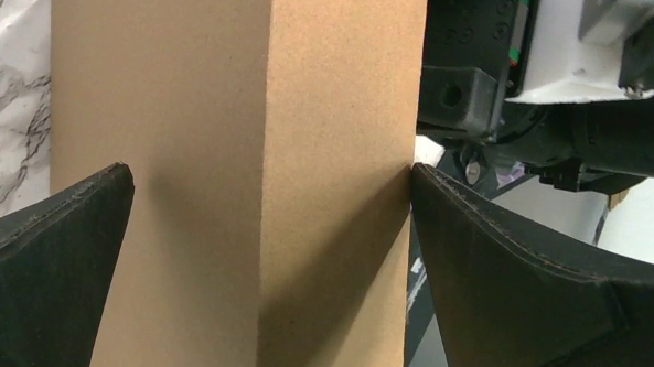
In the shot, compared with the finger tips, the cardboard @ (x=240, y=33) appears higher.
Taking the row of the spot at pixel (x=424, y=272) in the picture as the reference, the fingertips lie above it.
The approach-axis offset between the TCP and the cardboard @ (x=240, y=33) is 5mm.
